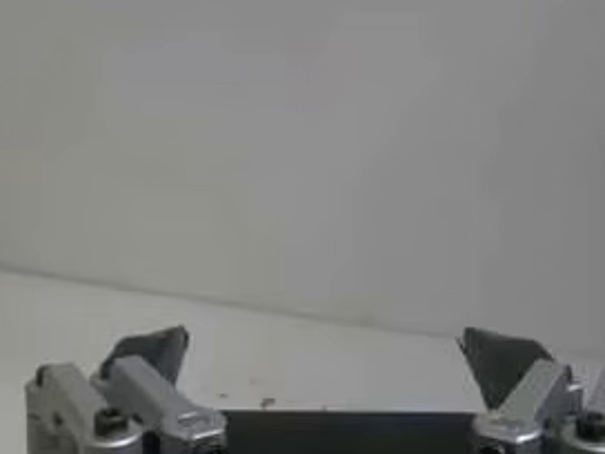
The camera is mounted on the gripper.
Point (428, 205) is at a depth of 58.0 centimeters.
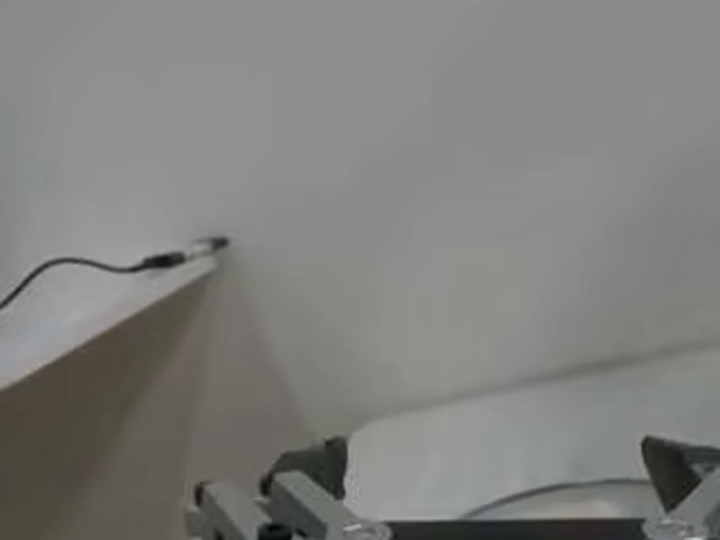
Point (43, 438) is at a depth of 86.3 centimeters.
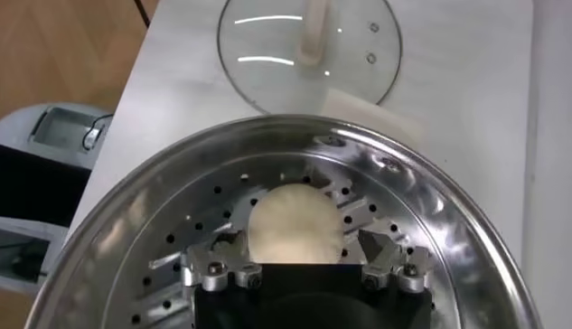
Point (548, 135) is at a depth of 41.4 centimeters.
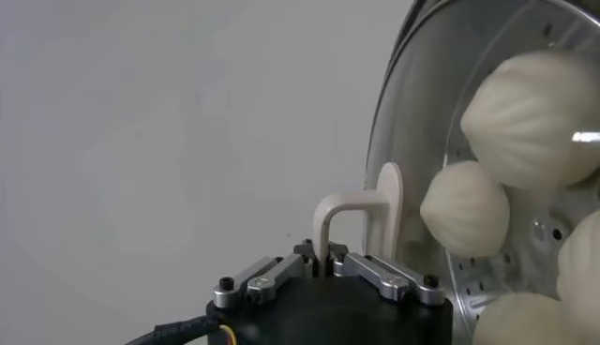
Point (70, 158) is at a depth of 50.7 centimeters.
